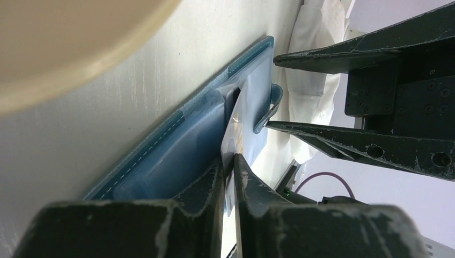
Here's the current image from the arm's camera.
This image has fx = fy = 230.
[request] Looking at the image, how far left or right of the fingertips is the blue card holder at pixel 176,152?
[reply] left: 2.1 cm
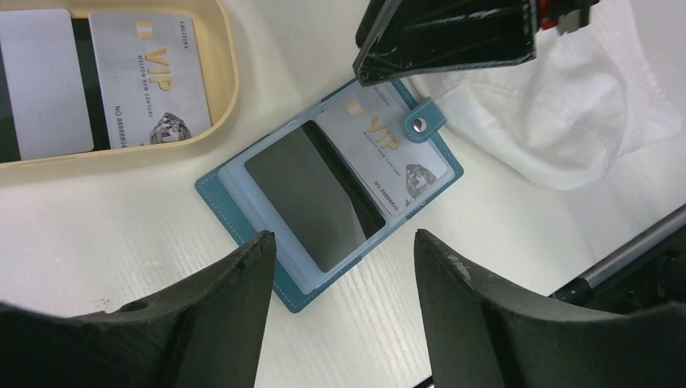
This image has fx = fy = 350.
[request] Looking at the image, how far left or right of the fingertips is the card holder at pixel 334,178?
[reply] left: 0.7 cm
